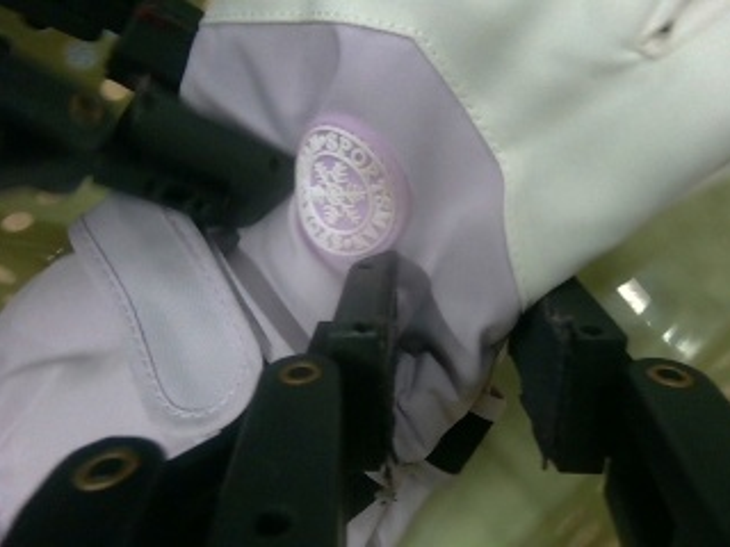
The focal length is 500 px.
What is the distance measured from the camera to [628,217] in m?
0.075

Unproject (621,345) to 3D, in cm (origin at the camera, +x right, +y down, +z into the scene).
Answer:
(3.7, 1.0, 6.8)

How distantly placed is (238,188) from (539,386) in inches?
2.58

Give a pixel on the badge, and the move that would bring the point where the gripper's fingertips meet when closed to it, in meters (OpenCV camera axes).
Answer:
(345,197), offset (-0.021, -0.022, -0.022)

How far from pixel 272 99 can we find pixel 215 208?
24 millimetres

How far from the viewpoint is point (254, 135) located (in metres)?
0.097

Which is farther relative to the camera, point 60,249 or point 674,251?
point 60,249

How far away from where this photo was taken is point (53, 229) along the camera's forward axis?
19.3cm

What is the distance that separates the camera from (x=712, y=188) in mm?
152

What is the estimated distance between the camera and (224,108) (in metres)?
0.095

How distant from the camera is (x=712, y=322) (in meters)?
0.141

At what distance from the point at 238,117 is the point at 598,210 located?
6.7cm

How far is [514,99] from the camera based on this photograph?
0.243 ft

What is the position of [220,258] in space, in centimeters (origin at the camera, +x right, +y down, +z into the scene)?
(-3.0, -0.3, 10.8)

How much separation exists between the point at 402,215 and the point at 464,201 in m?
0.012

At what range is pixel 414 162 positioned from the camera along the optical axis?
0.274 ft

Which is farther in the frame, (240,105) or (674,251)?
(674,251)

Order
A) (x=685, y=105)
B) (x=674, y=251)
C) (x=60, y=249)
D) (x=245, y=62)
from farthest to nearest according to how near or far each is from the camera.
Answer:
1. (x=60, y=249)
2. (x=674, y=251)
3. (x=245, y=62)
4. (x=685, y=105)
